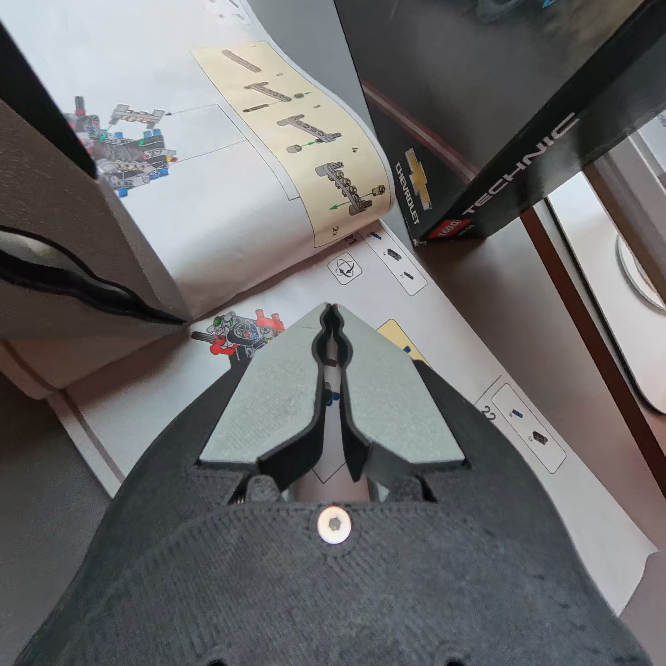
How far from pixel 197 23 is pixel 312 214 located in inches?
6.55

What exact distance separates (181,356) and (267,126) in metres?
0.135

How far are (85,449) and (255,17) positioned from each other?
29.0 centimetres

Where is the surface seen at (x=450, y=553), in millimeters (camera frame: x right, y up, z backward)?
(19, -37, -46)

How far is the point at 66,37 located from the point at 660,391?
448mm

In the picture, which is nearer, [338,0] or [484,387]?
[484,387]

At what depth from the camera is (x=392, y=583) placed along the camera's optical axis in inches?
1.69

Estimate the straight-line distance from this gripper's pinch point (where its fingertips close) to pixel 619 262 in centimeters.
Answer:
25.8

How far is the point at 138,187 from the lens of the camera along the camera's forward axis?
137mm

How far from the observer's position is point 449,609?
41 millimetres

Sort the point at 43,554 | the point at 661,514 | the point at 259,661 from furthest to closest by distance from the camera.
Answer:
1. the point at 661,514
2. the point at 43,554
3. the point at 259,661

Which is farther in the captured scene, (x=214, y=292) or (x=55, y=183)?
(x=214, y=292)

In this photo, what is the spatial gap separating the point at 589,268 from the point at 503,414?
15.4cm

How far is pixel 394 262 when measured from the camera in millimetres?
173

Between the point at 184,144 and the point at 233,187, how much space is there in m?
0.042

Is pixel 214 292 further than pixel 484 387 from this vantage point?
No

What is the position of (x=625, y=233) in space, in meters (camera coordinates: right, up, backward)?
(0.164, 0.056, -0.157)

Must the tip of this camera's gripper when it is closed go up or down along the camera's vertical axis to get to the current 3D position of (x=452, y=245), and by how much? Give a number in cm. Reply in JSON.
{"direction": "up", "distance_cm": 4.7}

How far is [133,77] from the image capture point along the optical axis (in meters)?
0.161

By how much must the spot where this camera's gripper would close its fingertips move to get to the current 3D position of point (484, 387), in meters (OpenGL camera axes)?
(0.091, -0.047, -0.015)

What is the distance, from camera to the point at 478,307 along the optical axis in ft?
0.620

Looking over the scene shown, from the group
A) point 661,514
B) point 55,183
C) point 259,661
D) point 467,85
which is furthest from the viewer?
point 661,514

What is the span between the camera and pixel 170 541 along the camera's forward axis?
4.7 centimetres

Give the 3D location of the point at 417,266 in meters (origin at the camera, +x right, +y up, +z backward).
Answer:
(0.053, 0.042, -0.178)

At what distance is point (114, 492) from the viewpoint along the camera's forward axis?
115 millimetres

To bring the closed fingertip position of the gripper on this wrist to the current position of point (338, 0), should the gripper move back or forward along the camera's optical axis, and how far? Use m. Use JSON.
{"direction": "forward", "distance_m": 0.068}

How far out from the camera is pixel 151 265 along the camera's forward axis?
0.325ft
